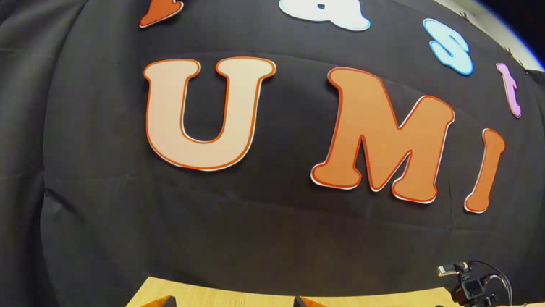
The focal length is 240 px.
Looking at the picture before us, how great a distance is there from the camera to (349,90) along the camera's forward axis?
50.5cm

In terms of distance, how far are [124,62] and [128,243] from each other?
1.937ft

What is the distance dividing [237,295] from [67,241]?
533 mm

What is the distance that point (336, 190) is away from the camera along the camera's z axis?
53.3 centimetres

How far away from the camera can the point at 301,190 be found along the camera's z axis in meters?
0.533

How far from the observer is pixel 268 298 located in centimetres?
54.1

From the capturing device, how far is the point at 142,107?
521 mm

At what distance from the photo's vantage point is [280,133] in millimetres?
523

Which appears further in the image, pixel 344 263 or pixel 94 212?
pixel 344 263

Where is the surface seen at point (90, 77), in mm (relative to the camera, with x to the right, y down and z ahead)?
(-472, -278, 461)

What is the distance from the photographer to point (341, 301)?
546 millimetres

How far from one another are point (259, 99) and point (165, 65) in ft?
0.864

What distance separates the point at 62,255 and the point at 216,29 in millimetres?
820

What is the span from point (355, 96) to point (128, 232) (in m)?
0.710

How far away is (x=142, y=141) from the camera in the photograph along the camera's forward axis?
527 mm

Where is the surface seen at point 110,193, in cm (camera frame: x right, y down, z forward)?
(-42.7, 10.1, 49.5)

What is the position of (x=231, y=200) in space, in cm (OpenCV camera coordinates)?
(-9.7, 12.9, 53.8)

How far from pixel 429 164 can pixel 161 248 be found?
2.540ft

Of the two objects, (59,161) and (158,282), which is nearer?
(59,161)

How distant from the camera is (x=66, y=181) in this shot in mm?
423
